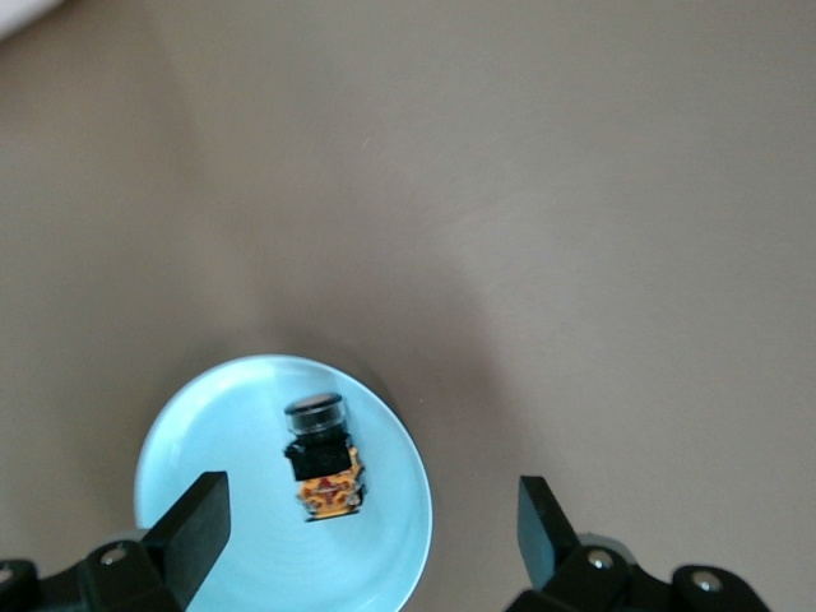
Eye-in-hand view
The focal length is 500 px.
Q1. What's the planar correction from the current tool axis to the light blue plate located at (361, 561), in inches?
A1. Move 0.7 inches to the left and 4.5 inches down.

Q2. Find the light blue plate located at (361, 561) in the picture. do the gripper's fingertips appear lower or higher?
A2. The gripper's fingertips are higher in the picture.

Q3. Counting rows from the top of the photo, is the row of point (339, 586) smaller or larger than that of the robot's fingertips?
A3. The row number is larger for point (339, 586).

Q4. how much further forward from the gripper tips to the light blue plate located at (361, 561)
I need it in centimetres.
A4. Around 12.9 centimetres forward.

